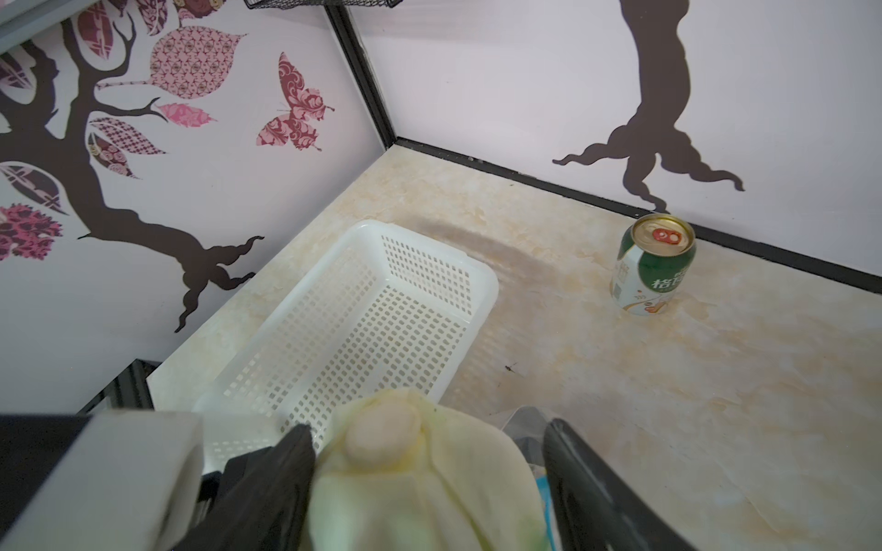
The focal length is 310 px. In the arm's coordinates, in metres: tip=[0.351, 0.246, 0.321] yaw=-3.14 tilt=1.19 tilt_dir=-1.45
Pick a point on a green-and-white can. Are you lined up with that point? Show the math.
Green-and-white can: pixel (657, 251)
Where the gripper would land if lowered straight down: (424, 437)
Offset right in the picture ≈ 0.191 m
Offset up in the picture ≈ 0.185 m
Picture right, in the arm's axes = (cos(yaw), sin(yaw)) = (cos(-3.14), sin(-3.14)) = (-1.000, -0.002)
Picture up, in the arm's axes = (-sin(yaw), cos(yaw)) = (0.002, -1.000)
Move = offset right × picture right + offset up × picture up = 0.191 × (-1.000, -0.002) + 0.185 × (0.002, -1.000) = (-0.191, -0.185) m
Target = tip + move = (0.351, 0.246) + (-0.191, -0.185) = (0.160, 0.061) m
Distance to move = √((-0.191)² + (-0.185)²) = 0.266 m
Lined up (within 0.02 m)? 0.266 ≥ 0.02, so no
